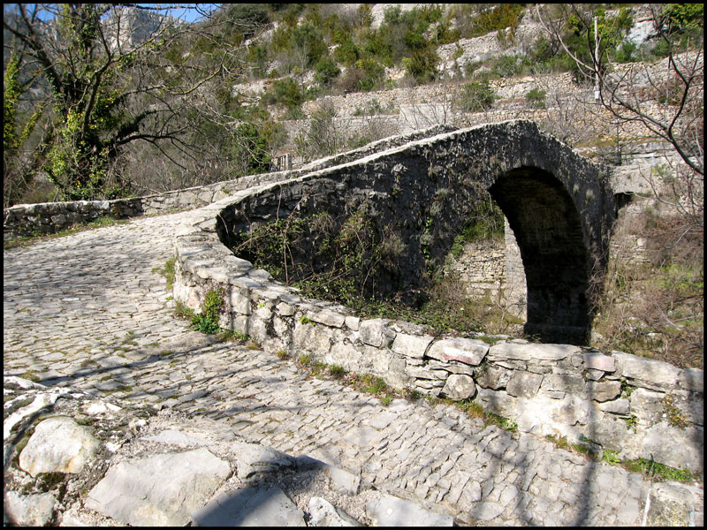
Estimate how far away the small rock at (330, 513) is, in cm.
162.5
